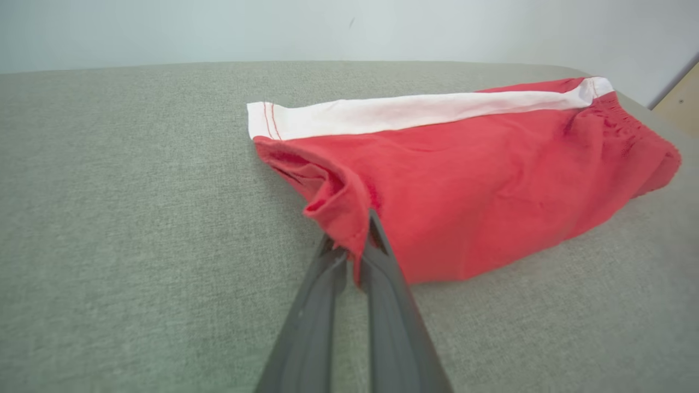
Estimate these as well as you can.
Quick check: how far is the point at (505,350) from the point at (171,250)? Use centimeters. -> About 18.5cm.
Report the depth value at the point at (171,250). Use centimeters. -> About 13.5cm.
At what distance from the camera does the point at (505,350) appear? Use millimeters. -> About 136mm.
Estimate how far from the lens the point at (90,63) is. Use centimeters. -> About 36.7cm.
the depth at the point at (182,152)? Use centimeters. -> About 17.7cm.
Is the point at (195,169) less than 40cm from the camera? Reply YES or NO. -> YES.
